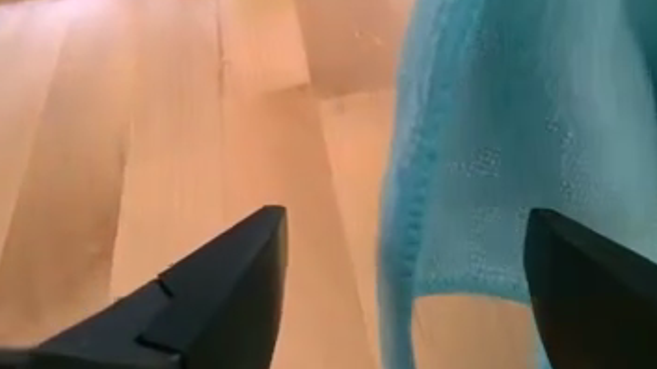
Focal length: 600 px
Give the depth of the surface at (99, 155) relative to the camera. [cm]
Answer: 29.3
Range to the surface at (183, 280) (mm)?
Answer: 76
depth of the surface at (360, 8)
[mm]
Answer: 351
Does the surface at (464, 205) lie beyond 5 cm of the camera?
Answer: Yes.
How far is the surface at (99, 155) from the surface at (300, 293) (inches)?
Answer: 5.1
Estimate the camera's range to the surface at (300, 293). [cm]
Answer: 22.9
